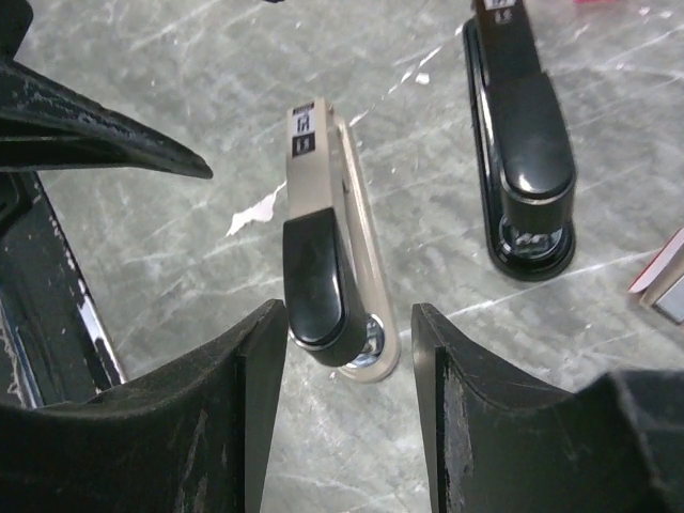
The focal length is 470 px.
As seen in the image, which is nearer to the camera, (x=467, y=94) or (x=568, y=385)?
(x=568, y=385)

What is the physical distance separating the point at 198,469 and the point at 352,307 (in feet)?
0.382

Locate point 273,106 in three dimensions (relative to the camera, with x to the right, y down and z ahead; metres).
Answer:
(-0.045, -0.099, 0.308)

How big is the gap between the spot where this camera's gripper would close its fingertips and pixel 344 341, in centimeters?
3.9

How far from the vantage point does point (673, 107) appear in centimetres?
21.8

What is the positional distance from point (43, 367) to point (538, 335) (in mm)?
308

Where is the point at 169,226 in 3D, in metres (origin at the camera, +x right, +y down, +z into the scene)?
(-0.113, -0.020, 0.312)

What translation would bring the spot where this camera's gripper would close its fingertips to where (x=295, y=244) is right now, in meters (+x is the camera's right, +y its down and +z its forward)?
(-0.023, -0.023, 0.055)

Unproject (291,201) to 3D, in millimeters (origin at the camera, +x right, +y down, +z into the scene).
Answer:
(-24, -26, 222)

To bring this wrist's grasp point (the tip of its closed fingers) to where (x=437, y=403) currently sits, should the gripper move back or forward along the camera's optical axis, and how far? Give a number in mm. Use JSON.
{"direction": "back", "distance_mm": 56}

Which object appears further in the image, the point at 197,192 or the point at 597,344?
the point at 197,192

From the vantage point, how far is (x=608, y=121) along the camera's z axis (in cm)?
22.8

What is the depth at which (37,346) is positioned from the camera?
0.321 meters

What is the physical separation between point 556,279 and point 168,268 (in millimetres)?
230

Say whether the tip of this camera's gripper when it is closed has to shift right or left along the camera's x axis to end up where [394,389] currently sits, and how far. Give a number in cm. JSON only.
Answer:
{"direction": "right", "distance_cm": 2.4}

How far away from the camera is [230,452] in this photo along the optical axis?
0.090 m

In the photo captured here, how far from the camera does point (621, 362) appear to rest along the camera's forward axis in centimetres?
19.9

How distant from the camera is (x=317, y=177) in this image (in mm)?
223

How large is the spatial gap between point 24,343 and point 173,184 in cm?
14.9

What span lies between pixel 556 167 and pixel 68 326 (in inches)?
12.33

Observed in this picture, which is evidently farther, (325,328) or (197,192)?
(197,192)

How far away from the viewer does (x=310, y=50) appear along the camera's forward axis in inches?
12.17

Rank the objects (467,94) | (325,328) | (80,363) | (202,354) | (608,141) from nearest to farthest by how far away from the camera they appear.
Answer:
(202,354) → (325,328) → (608,141) → (467,94) → (80,363)

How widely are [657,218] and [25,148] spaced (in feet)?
0.851

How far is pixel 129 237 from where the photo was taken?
321mm

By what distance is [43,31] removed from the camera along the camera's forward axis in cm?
42.4

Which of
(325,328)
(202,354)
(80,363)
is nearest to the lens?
(202,354)
